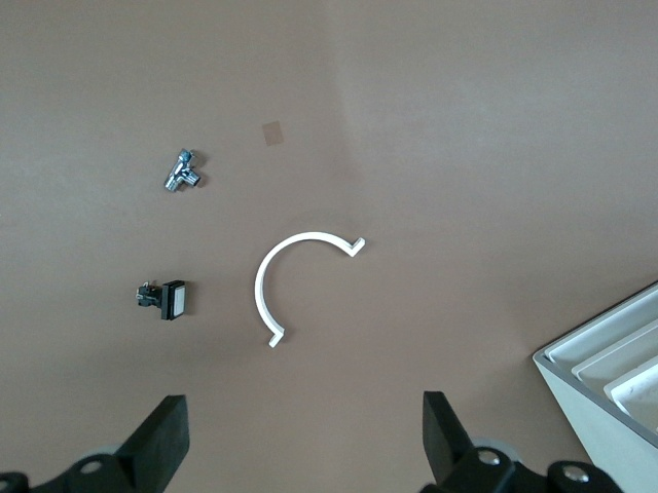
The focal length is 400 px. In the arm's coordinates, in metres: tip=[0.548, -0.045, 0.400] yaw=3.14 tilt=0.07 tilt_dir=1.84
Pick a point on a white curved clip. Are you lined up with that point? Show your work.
White curved clip: pixel (321, 236)
Going straight down, the gripper lands at: (319, 251)
Gap right in the picture ≈ 0.002 m
Gap up in the picture ≈ 0.023 m
Picture right, in the arm's axes = (cos(yaw), sin(yaw)) = (cos(3.14), sin(3.14)) = (-1.000, 0.002)
Picture up, in the arm's axes = (-sin(yaw), cos(yaw)) = (-0.002, -1.000)
Move = gap right × picture right + gap up × picture up = 0.002 × (-1.000, 0.002) + 0.023 × (-0.002, -1.000) = (-0.002, -0.023) m
New position = tip + move = (0.548, -0.045) + (-0.002, -0.023) = (0.546, -0.068) m
Length of the move = √((-0.002)² + (-0.023)²) = 0.023 m
Lined up (within 0.02 m)? 0.023 ≥ 0.02, so no
